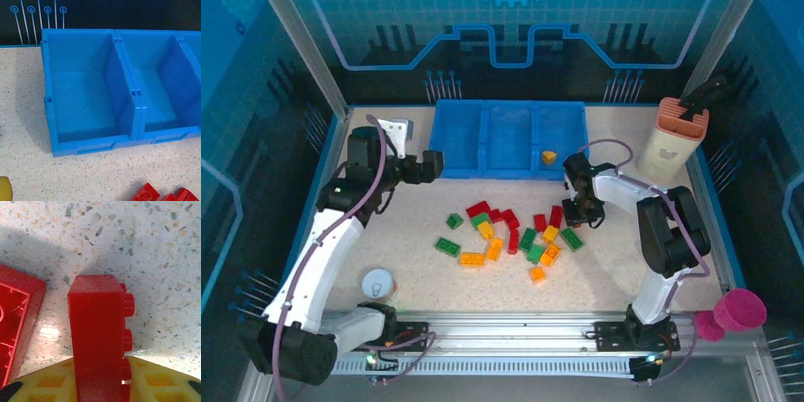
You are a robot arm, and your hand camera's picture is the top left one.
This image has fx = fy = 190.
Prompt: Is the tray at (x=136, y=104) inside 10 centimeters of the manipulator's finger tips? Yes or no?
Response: no

